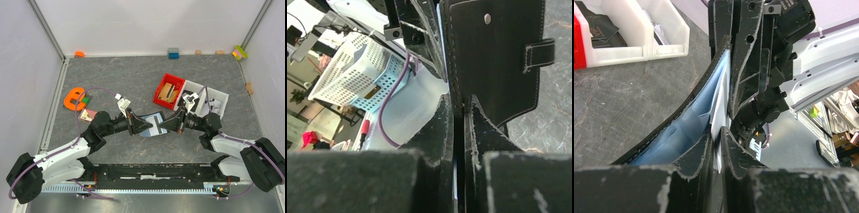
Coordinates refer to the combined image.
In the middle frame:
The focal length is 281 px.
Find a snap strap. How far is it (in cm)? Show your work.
Pixel: (539, 51)
Edge pixels: (534, 43), (541, 66)
Size in pixels = sqrt((541 - 534)^2 + (66 - 43)^2) = 24 px
True size ≈ 1.4 cm
Depth = focal length * true size / size in pixels = 281 * 1.4 / 24 = 16.4 cm
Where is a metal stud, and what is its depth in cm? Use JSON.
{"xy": [487, 17], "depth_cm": 13.4}
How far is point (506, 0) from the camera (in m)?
0.141
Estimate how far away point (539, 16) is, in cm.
15.8
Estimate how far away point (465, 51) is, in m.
0.128
